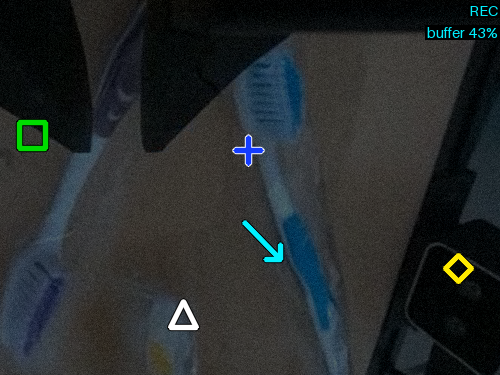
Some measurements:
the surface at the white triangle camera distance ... 6.8 inches
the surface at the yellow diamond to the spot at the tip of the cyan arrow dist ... 2.7 inches
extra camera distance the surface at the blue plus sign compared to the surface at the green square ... 1.5 inches
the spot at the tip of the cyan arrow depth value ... 7.2 inches
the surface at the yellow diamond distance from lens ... 7.8 inches
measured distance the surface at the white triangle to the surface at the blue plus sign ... 2.5 inches
